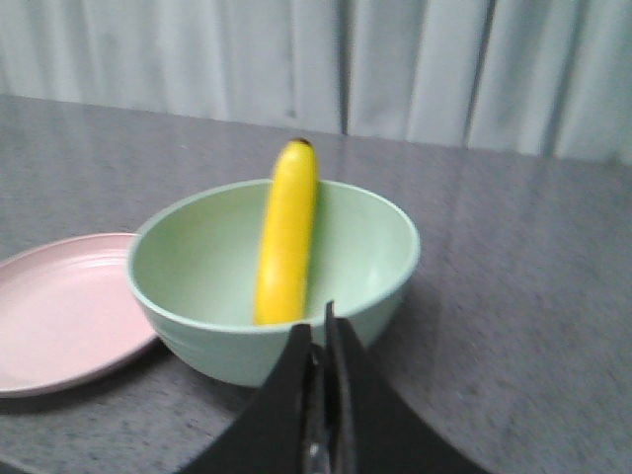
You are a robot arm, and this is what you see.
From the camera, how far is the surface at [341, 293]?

40.6 centimetres

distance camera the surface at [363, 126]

79.8 centimetres

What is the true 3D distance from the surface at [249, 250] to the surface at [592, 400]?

28.1 centimetres

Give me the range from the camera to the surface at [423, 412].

32.9 centimetres

